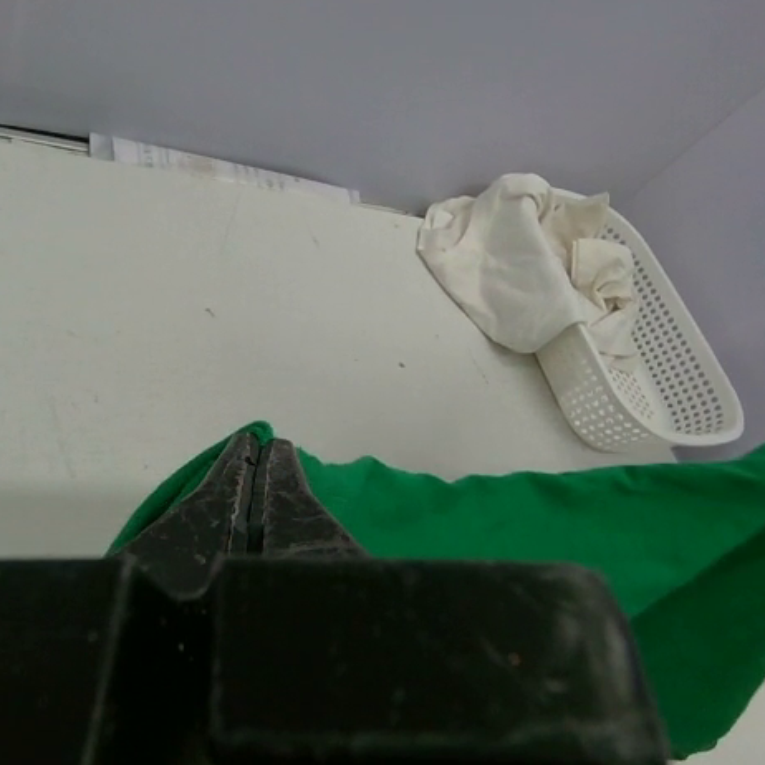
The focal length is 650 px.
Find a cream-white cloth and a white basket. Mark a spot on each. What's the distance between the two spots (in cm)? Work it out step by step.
Cream-white cloth: at (519, 254), depth ≈ 74.8 cm
White basket: at (681, 399), depth ≈ 81.1 cm
Offset across the image ≈ 28.5 cm
Depth offset = 81.1 - 74.8 = 6.3 cm
Straight-line distance = √(offset across the image² + depth offset²) = √(28.5² + 6.3²) = 29.2 cm
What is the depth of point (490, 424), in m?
0.68
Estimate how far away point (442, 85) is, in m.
0.69
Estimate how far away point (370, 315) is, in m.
0.68
